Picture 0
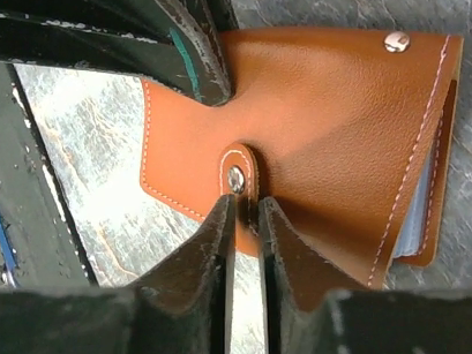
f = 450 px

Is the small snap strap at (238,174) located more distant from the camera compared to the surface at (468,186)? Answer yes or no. Yes
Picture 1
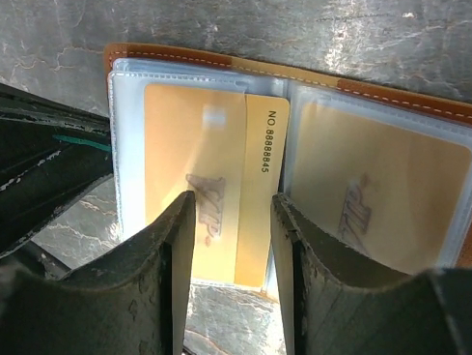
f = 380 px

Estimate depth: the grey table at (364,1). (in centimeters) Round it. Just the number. 11
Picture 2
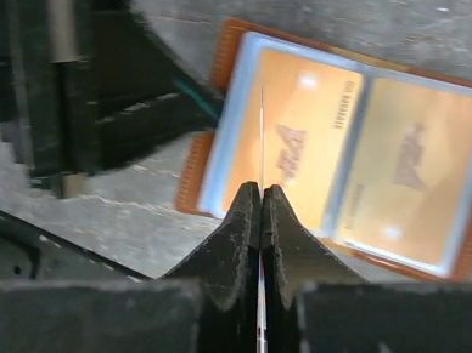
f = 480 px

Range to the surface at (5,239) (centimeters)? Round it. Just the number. 34
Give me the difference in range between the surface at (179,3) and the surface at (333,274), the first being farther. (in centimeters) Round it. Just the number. 20
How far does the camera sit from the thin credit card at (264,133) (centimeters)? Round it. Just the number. 25
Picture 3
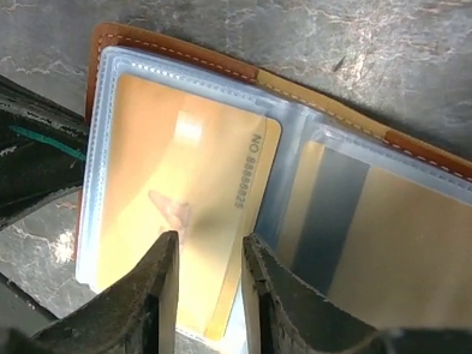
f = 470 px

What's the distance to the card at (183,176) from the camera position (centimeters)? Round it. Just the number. 15
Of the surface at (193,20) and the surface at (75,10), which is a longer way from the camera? surface at (75,10)
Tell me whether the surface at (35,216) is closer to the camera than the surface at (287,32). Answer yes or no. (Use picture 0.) No
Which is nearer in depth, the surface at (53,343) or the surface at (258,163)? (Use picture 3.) surface at (53,343)
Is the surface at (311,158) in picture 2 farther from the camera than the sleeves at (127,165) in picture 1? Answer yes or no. Yes
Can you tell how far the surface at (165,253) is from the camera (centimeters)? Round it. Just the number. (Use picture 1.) 9
